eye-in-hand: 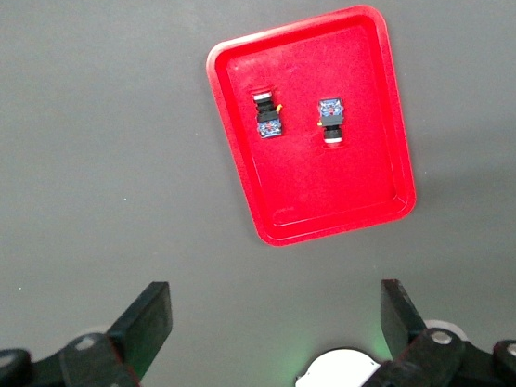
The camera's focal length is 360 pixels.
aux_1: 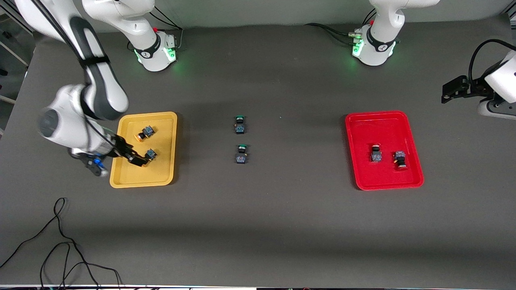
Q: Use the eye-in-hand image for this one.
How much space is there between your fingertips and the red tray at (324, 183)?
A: 17.3 inches
